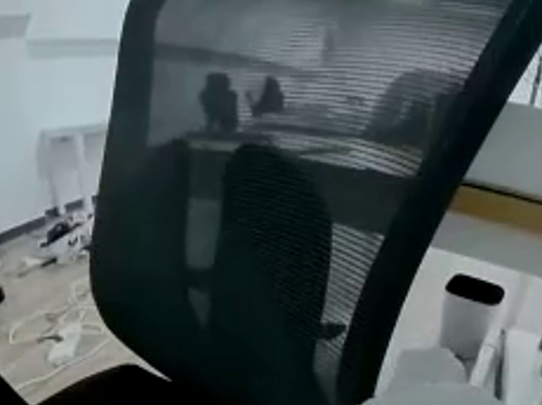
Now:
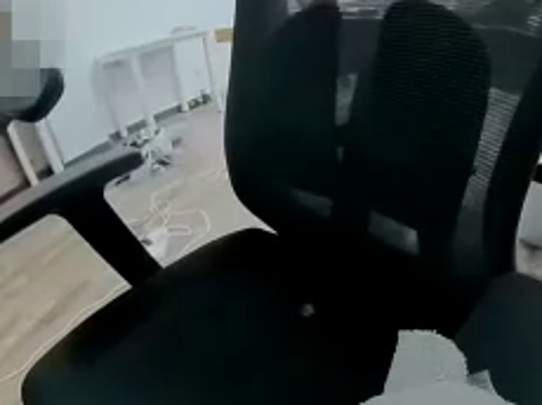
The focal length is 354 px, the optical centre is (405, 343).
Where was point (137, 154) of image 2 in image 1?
[0, 286]
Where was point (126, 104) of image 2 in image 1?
[67, 182]
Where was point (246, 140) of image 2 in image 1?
[113, 276]
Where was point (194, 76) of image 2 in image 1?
hidden
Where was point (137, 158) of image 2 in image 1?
[0, 291]
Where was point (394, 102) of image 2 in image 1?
[243, 259]
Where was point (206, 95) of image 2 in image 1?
hidden
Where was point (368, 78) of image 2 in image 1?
[218, 229]
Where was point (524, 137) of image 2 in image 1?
[374, 316]
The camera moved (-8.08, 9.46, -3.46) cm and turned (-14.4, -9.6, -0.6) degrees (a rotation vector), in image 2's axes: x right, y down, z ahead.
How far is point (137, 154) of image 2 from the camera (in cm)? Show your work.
Same point in image 1: (0, 286)
Lens distortion: too large to triangulate
Estimated depth ~ 36.2 cm
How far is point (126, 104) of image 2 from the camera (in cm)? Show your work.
Same point in image 1: (67, 182)
Lens distortion: too large to triangulate
Estimated depth ~ 222.3 cm
